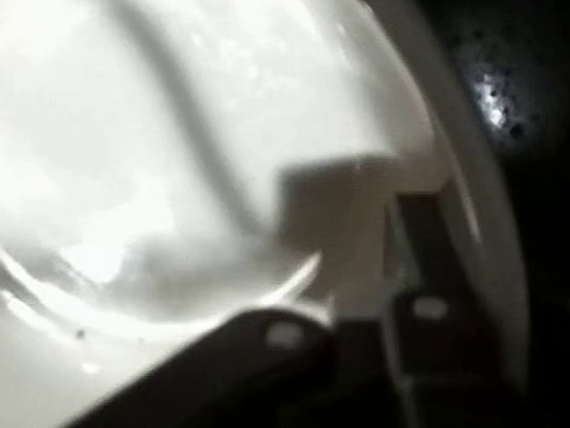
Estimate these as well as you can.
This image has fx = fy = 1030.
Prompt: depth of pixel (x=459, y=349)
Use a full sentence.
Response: Pixel (x=459, y=349) appears at a camera distance of 0.119 m.

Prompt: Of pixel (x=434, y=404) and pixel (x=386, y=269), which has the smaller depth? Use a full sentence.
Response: Looking at pixel (x=434, y=404) and pixel (x=386, y=269), the camera sits closer to pixel (x=434, y=404).

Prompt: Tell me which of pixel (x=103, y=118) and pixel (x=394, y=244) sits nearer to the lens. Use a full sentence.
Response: Between pixel (x=394, y=244) and pixel (x=103, y=118), the nearer to the camera turns out to be pixel (x=394, y=244).

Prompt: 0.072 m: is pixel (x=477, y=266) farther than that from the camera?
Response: yes

